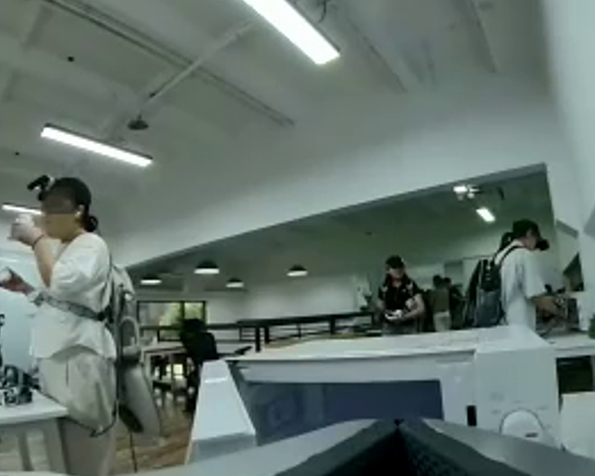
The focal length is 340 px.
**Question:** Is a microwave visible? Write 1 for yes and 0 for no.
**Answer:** 1

